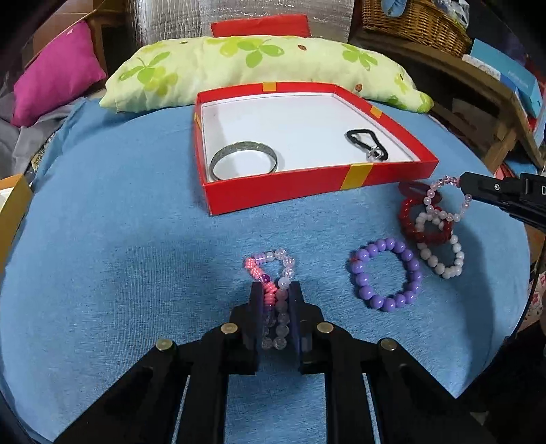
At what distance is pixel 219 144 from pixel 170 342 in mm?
203

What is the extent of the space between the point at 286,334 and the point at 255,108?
29.8 centimetres

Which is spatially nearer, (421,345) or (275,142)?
(421,345)

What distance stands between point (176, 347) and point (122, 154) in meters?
0.275

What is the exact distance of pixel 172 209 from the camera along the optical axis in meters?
0.160

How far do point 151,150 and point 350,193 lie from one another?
9.29 inches

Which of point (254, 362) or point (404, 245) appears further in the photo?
point (404, 245)

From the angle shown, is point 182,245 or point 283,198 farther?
point 283,198

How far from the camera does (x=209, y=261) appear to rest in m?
0.135

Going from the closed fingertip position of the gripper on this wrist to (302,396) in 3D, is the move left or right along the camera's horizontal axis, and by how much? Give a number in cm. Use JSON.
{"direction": "right", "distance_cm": 1.7}

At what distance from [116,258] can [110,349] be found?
7.1cm

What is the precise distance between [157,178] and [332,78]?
1.218 feet

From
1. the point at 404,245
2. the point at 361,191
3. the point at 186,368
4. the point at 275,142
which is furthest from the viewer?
the point at 275,142

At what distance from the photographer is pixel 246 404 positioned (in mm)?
88

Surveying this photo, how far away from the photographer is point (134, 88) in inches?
9.59

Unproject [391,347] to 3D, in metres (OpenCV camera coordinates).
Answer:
(0.046, 0.044, 0.062)

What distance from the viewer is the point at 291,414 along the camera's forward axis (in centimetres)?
8.6

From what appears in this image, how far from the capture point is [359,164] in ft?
0.505

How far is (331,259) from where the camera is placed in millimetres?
139

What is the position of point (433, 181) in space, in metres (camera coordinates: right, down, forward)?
(0.207, -0.069, 0.205)

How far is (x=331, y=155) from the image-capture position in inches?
8.06

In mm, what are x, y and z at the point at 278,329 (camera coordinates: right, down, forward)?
(3, 54, 111)

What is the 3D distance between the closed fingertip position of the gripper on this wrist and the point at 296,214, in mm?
61

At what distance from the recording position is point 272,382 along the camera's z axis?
9.7 centimetres

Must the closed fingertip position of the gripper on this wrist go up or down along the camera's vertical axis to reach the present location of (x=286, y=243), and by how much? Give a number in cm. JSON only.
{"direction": "up", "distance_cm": 2.9}

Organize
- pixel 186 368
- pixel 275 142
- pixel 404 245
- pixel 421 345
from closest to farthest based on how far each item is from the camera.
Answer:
pixel 186 368 < pixel 421 345 < pixel 404 245 < pixel 275 142

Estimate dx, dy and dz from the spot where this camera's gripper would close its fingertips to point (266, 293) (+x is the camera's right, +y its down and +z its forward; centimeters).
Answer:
(-0.4, 0.1, -0.8)
